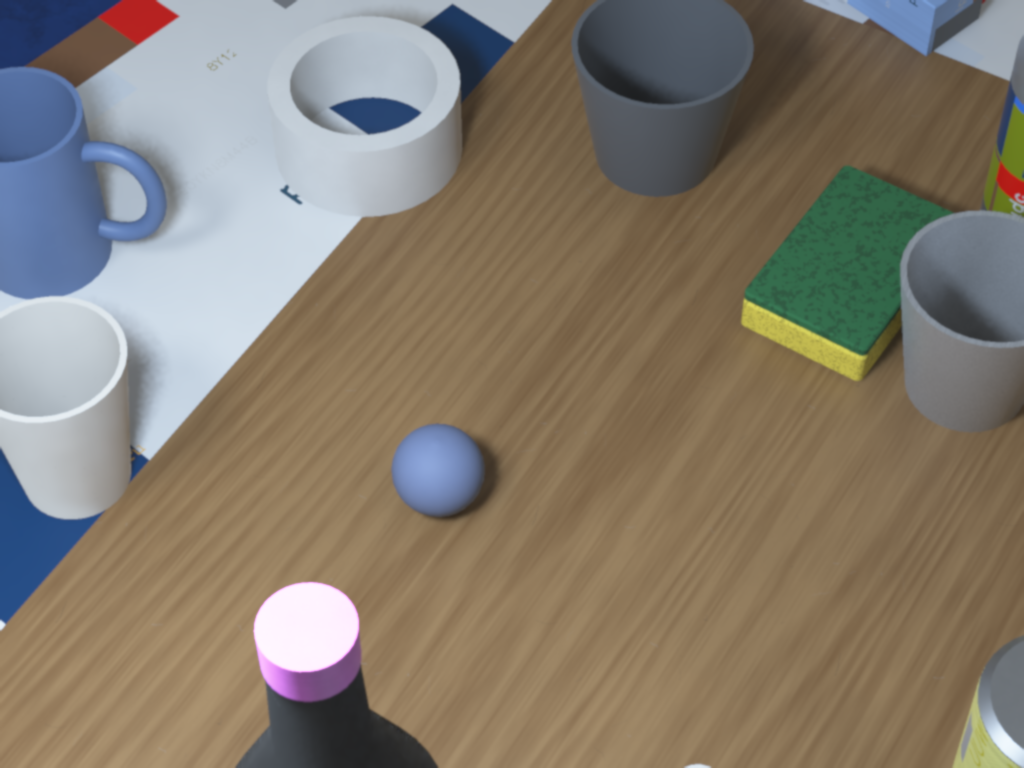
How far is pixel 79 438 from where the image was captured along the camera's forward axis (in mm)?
981

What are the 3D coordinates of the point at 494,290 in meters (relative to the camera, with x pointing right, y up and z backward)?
(-0.009, 0.047, -1.122)

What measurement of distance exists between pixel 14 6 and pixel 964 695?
178.9 cm

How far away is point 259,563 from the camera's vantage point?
40.22 inches

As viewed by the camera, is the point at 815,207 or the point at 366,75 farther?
the point at 366,75

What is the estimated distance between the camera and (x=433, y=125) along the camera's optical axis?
1127mm

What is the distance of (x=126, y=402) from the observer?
1.002m

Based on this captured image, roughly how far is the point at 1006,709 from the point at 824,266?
32.0cm

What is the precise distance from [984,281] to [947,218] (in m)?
0.045

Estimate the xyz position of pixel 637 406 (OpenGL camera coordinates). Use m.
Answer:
(0.060, -0.011, -1.076)

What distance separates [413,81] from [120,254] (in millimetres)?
182

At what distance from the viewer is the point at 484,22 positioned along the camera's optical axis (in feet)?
4.082

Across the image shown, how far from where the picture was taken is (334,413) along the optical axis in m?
1.075

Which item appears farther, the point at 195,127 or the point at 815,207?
the point at 195,127

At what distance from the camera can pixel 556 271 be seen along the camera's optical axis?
1130 millimetres

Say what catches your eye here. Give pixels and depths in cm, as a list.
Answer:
- sponge (840, 273): 109.3 cm

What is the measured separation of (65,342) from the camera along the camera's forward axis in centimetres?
102.1

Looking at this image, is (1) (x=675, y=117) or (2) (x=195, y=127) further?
(2) (x=195, y=127)
